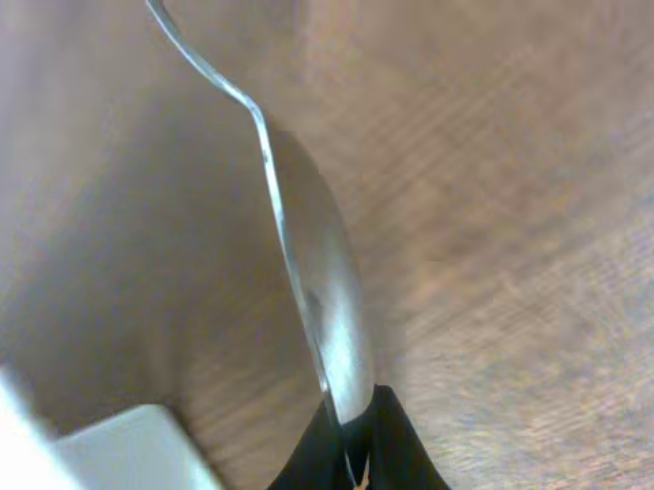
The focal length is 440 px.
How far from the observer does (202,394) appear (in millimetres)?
155

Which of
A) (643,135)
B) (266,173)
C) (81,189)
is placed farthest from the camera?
(81,189)

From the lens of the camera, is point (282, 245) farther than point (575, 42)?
Yes

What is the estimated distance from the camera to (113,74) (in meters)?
0.142

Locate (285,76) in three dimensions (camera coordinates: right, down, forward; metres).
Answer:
(-0.011, -0.044, 0.116)

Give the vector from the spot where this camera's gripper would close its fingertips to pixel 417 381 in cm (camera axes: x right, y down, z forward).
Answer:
(1.8, 0.2, 2.3)

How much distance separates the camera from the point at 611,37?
0.274 ft

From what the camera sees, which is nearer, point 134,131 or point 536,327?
point 536,327

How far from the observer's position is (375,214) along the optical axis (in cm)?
11.3

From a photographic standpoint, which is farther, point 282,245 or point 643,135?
point 282,245

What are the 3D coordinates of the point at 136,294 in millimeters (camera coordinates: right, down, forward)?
(-66, 17, 158)

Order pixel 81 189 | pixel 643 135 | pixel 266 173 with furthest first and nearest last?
pixel 81 189, pixel 266 173, pixel 643 135

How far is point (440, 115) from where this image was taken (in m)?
0.101

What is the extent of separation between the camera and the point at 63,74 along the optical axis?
0.495 ft

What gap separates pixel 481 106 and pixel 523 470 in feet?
0.302

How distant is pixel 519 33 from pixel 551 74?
1.1 cm

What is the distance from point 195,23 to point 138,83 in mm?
28

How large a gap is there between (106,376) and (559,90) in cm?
17.9

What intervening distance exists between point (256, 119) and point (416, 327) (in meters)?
0.071

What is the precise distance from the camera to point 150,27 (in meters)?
0.132

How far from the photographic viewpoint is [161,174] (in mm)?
142

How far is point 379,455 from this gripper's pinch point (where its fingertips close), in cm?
3.1

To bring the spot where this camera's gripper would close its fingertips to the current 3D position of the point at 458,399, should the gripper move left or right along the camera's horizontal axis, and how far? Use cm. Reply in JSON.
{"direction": "right", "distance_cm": 2.8}

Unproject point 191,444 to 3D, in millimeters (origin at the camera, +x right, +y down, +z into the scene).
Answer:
(-47, 70, 159)

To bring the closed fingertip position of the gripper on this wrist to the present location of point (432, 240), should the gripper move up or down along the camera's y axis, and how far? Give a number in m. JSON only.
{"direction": "up", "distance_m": 0.036}

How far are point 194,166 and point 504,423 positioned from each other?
113 millimetres

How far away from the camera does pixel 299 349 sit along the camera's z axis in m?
0.133
